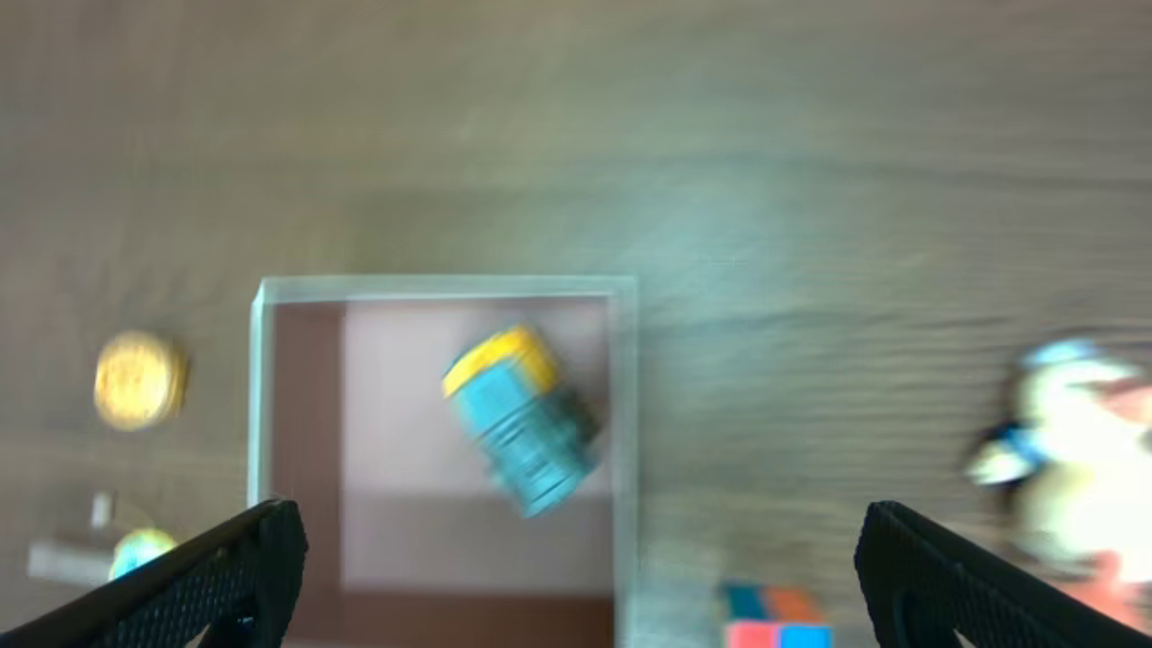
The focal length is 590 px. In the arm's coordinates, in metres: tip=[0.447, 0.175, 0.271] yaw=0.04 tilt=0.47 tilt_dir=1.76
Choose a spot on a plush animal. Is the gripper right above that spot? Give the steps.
Plush animal: at (1073, 447)
Where the gripper would land: (606, 393)
Offset right in the image: about 0.243 m
Offset up in the image: about -0.022 m
Image right, in the arm's axes = (cos(yaw), sin(yaw)) = (cos(0.04), sin(0.04)) = (0.999, 0.040)
Image up, in the arm's axes = (-sin(yaw), cos(yaw)) = (-0.040, 0.999)
Move = offset right * image right + offset up * image up = 0.243 * (0.999, 0.040) + (-0.022) * (-0.040, 0.999) = (0.244, -0.012) m
Goal = tip + move = (0.447, 0.175) + (0.244, -0.012) = (0.691, 0.163) m
Length of the move = sqrt(0.244^2 + (-0.012)^2) = 0.244 m
Lined up (within 0.02 m)? 0.244 >= 0.02, so no
